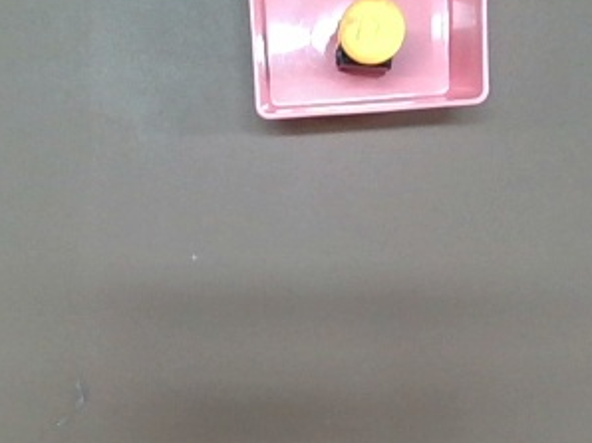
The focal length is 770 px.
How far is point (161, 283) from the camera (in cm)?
57.3
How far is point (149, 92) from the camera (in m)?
0.544
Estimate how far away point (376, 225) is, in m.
0.561
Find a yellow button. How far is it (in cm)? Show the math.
Location: (372, 30)
Endpoints: (338, 30), (404, 30)
Size in the image = 404 - 338 = 66 px
True size ≈ 3.9 cm
Distance from the camera = focal length · true size / size in the image = 770 · 3.9 / 66 = 45.5 cm
